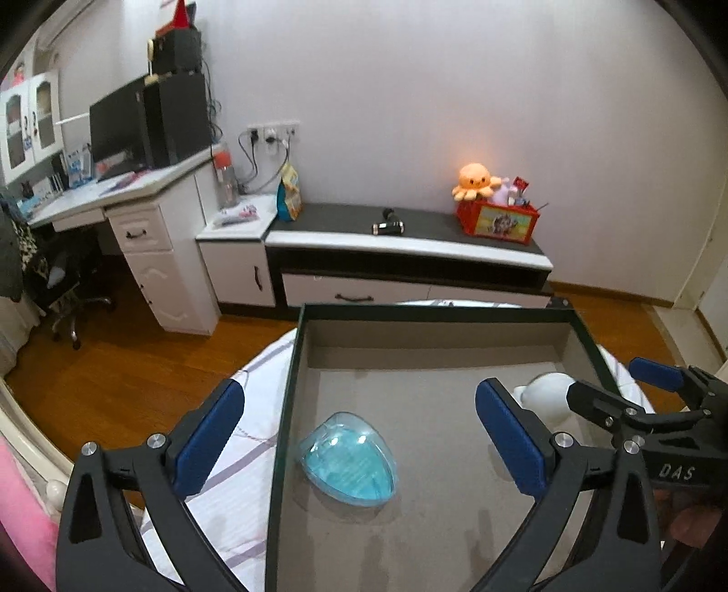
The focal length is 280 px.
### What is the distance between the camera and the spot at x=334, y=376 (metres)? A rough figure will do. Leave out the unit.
0.24

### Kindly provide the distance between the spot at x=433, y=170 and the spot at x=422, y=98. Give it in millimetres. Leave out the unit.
340

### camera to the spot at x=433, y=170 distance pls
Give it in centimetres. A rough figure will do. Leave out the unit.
113

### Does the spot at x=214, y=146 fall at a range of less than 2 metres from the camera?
yep

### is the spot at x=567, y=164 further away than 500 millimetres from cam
yep

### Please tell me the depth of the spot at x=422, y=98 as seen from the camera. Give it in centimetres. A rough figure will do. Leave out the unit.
92

